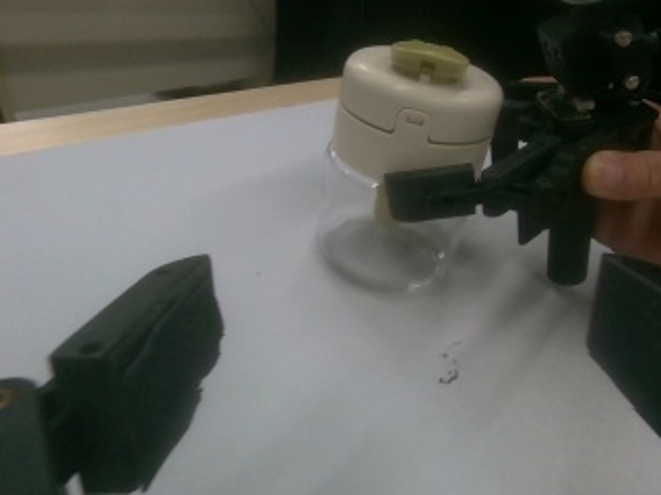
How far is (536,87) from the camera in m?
0.24

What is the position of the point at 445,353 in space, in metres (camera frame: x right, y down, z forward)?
(0.059, 0.054, 0.226)

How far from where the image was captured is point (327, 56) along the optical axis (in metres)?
1.44

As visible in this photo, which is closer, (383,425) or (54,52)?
(383,425)

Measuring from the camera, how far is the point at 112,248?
0.26 meters

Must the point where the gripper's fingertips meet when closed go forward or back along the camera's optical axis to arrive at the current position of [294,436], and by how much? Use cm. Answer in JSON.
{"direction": "forward", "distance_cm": 6.9}

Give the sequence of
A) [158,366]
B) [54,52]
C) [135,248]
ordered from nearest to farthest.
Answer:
[158,366] → [135,248] → [54,52]

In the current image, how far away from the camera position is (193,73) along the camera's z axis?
1599 mm

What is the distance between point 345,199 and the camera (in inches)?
8.99

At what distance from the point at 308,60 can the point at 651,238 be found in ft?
4.81

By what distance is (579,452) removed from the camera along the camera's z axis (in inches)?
7.46

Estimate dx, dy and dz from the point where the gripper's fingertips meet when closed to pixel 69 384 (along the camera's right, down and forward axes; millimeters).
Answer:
(-52, 11, -50)

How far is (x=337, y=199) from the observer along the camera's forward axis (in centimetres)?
23.4

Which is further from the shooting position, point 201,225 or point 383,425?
point 201,225

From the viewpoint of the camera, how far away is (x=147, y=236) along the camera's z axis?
0.27 metres

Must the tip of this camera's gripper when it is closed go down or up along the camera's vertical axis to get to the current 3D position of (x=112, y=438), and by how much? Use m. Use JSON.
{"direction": "down", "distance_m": 0.019}

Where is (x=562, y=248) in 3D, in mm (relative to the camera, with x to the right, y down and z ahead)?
(130, 1, 243)

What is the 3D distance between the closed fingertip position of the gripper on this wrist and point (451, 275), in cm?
17.4

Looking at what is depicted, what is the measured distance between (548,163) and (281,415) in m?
0.16

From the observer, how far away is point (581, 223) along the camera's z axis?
0.23 meters

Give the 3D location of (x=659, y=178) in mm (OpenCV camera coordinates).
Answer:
(137, -29, 176)

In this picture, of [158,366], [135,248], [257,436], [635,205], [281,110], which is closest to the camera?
[158,366]

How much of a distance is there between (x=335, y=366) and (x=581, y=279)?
6.13 inches

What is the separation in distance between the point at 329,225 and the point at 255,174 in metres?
0.12

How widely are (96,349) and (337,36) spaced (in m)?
1.46

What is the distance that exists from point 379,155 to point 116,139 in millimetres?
241

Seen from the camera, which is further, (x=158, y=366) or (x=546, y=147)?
(x=546, y=147)
